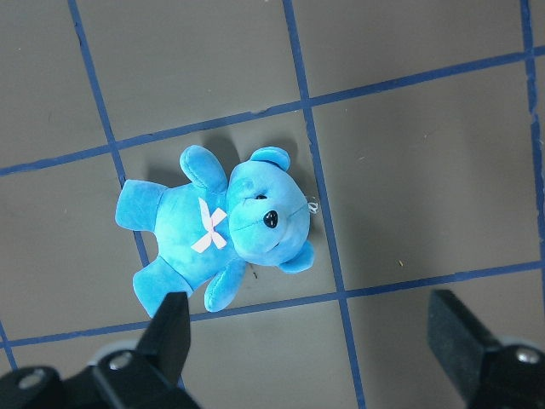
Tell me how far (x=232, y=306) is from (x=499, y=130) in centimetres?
37.2

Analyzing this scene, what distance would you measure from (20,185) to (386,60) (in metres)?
0.469

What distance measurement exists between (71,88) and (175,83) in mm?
130

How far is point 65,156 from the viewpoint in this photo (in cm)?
48.5

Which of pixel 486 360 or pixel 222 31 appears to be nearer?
pixel 486 360

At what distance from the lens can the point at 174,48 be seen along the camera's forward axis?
0.451 metres

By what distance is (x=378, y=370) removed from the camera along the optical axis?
48.5 cm

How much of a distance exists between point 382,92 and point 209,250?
258 mm

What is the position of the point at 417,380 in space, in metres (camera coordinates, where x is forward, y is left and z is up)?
(0.482, -0.173, -0.216)

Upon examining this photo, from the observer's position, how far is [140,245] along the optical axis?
1.620ft

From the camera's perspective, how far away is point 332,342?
1.594 ft

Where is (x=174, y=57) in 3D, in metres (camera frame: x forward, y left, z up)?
(0.453, 0.117, 0.168)

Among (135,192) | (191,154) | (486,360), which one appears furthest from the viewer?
(135,192)

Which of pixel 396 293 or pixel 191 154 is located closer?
pixel 191 154

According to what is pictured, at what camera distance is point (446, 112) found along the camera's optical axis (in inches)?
17.13

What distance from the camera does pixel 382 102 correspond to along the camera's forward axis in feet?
1.442

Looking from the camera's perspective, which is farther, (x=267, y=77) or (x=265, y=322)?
(x=265, y=322)

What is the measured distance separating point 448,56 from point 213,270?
34.4cm

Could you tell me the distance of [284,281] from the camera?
48.1cm

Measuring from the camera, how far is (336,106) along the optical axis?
445mm

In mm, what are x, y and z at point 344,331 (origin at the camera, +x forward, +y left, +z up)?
(482, -83, -156)

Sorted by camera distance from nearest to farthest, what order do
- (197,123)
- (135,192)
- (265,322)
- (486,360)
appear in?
(486,360) < (135,192) < (197,123) < (265,322)

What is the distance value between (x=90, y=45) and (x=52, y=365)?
41.8 cm
